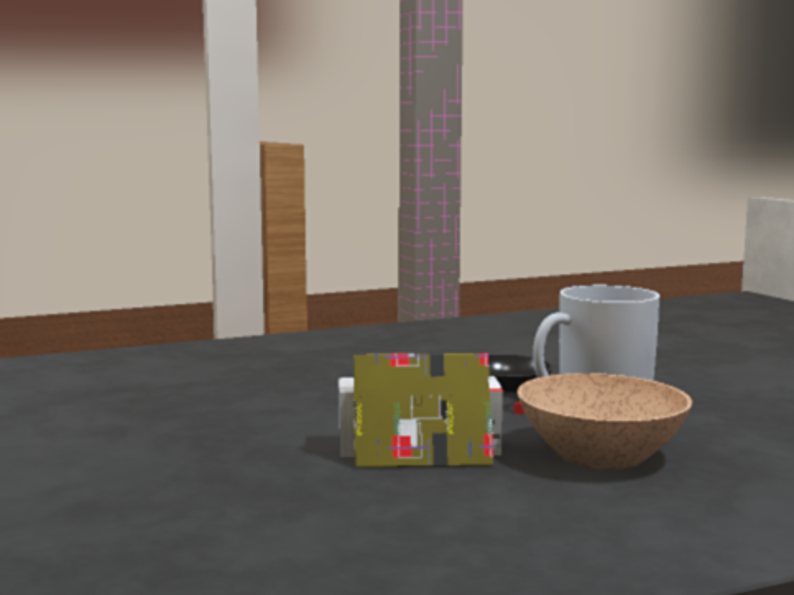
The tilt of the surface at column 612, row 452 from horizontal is 51°.
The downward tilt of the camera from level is 11°.
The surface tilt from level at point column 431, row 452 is 67°.
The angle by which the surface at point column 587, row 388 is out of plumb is 24°.
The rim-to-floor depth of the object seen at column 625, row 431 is 4.7 centimetres.
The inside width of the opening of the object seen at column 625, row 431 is 13.4 centimetres.
